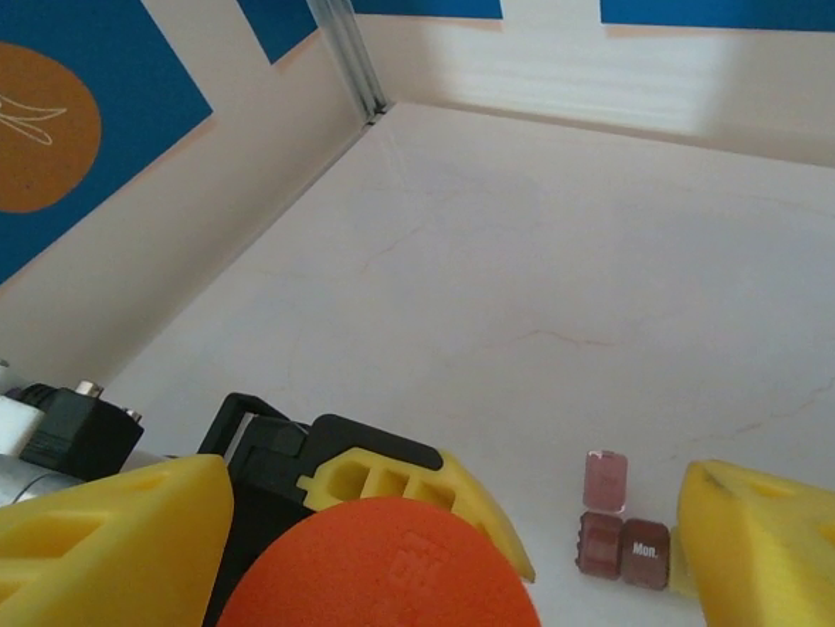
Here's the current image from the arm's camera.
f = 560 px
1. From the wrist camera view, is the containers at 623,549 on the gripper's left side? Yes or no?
No
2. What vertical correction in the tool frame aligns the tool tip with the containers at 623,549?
Around 243 millimetres down, I think.
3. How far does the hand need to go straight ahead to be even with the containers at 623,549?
177 millimetres more.
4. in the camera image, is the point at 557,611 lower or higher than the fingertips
The point at 557,611 is lower in the camera image.
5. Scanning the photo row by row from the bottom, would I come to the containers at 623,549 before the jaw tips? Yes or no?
Yes.
